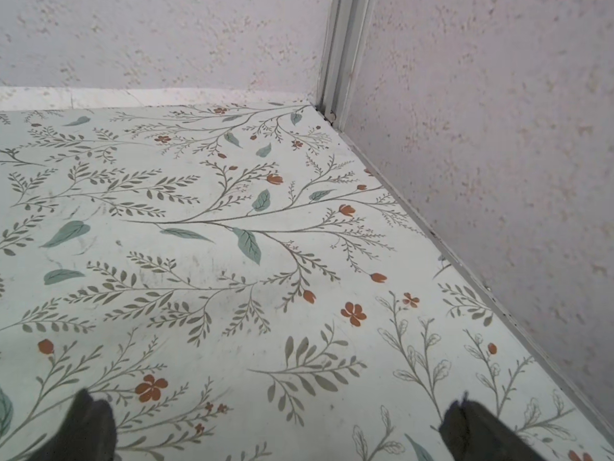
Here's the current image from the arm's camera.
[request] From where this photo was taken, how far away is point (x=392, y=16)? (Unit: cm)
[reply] Around 40.7cm
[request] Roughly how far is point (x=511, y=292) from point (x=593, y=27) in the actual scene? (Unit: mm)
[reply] Around 195mm
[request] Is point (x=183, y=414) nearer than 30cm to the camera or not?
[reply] Yes
